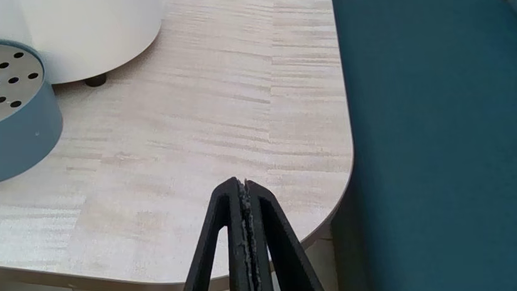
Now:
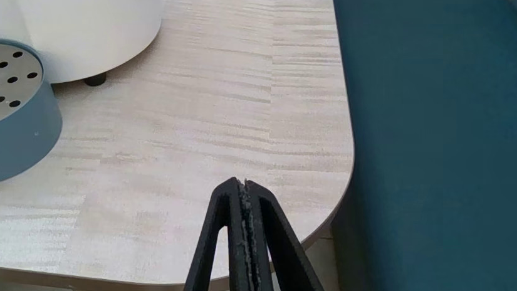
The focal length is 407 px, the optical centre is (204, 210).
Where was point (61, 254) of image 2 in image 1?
[61, 253]
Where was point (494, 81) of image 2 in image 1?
[492, 82]
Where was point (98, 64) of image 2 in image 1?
[98, 65]
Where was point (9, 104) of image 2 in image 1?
[10, 104]
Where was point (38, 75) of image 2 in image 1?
[39, 76]
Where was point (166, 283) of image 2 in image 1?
[166, 282]
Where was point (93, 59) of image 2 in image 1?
[93, 60]
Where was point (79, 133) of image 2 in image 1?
[80, 133]
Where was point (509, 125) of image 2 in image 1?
[507, 126]
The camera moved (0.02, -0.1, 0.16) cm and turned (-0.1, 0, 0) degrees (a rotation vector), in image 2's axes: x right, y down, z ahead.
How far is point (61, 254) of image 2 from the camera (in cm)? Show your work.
Same point in image 1: (61, 253)
Lens distortion: small
With the camera's turn undone = (61, 253) rotated by (0.1, 0, 0) degrees = (61, 252)
Parallax in y = 252 - 254 = -2 px, too small to triangulate
Depth: about 27.0 cm
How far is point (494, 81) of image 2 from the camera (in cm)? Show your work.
Same point in image 1: (492, 82)
Lens distortion: small
With the camera's turn undone = (492, 82) rotated by (0.1, 0, 0) degrees = (492, 81)
Parallax in x = 492 - 494 = -2 px, too small to triangulate
Depth: about 87.7 cm
